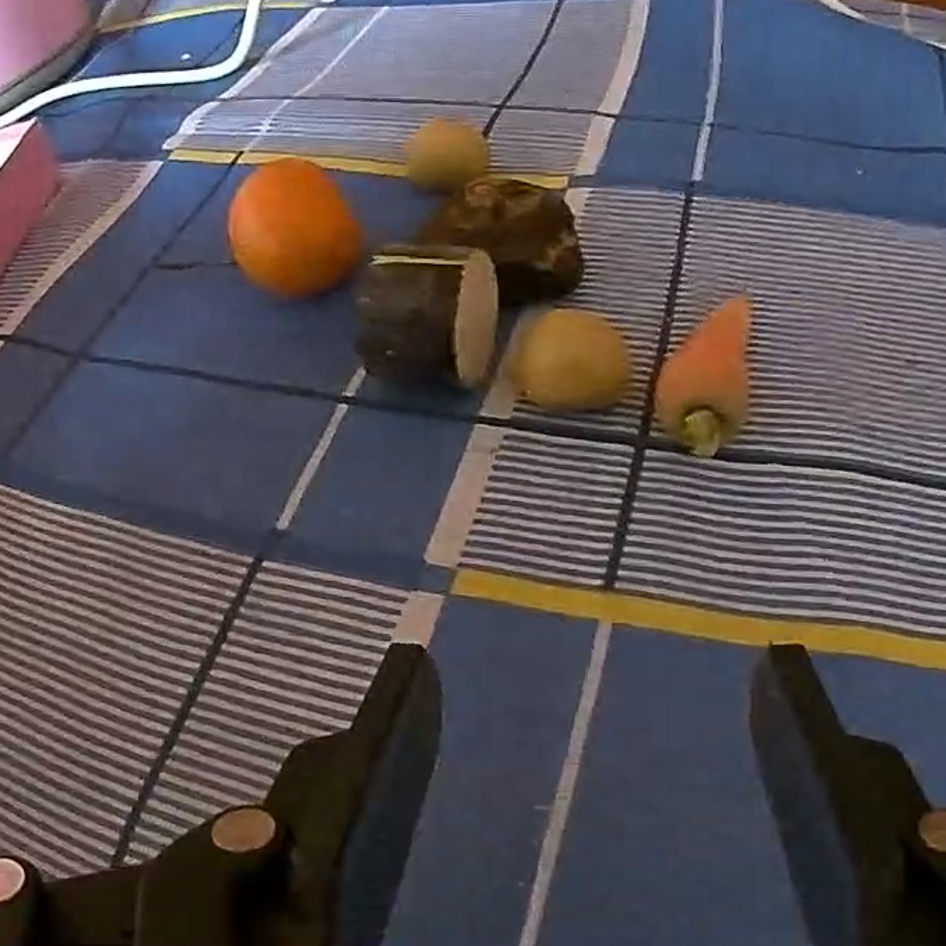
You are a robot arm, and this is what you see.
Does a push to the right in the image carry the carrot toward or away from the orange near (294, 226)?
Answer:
away from
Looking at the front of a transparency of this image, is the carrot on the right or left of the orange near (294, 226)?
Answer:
right
